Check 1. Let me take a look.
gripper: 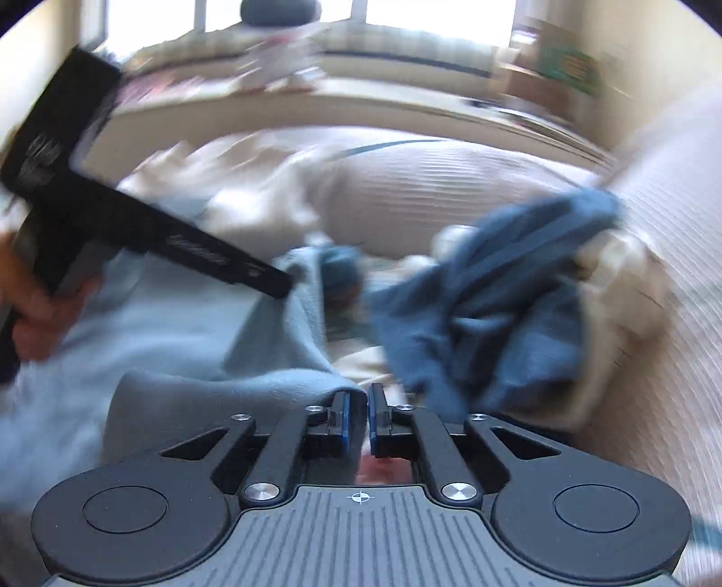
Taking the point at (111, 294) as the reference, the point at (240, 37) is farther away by 24.3 inches.
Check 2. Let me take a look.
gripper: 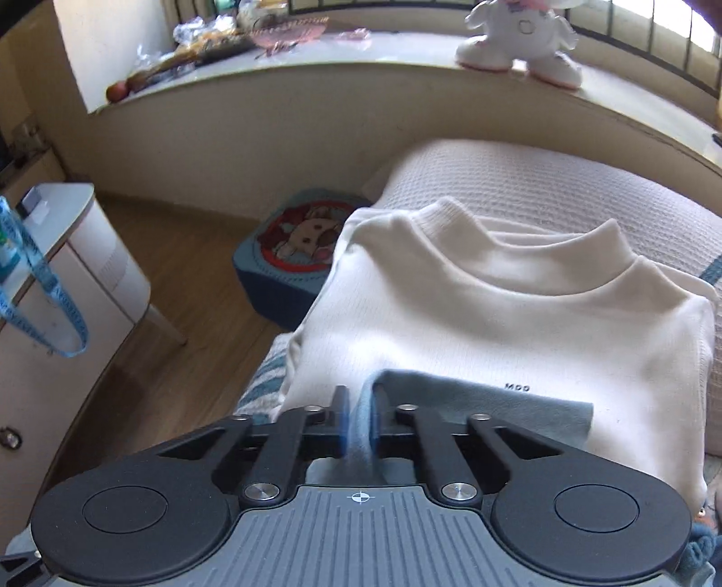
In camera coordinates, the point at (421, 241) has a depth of 8.6 inches.
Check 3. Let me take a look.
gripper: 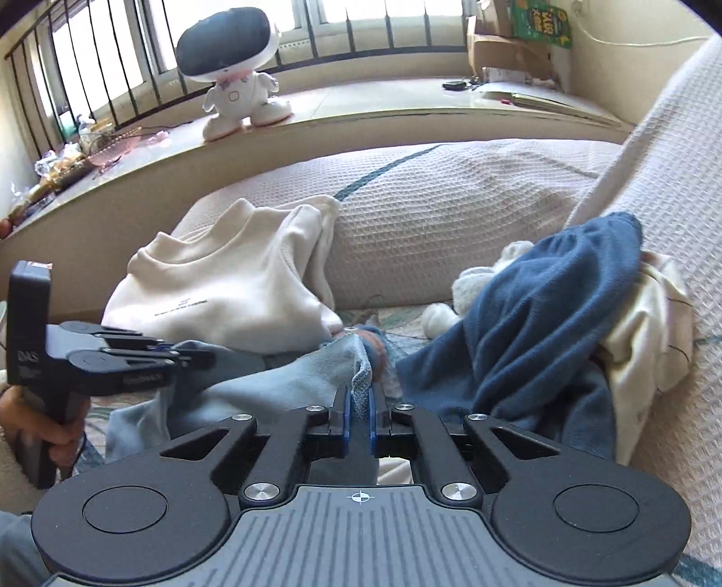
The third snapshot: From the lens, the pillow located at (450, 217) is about 14.3 inches away.
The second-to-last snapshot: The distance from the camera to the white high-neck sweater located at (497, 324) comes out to 7.9 inches.
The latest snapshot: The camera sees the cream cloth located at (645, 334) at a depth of 5.0 inches.
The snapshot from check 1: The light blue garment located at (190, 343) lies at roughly 9.5 inches from the camera.
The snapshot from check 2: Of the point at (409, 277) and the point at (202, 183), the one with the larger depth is the point at (202, 183).
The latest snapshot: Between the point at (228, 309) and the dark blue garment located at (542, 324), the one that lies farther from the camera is the point at (228, 309).
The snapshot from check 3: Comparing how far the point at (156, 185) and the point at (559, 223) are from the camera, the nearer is the point at (559, 223).
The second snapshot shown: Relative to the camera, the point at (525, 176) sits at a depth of 11.4 inches.
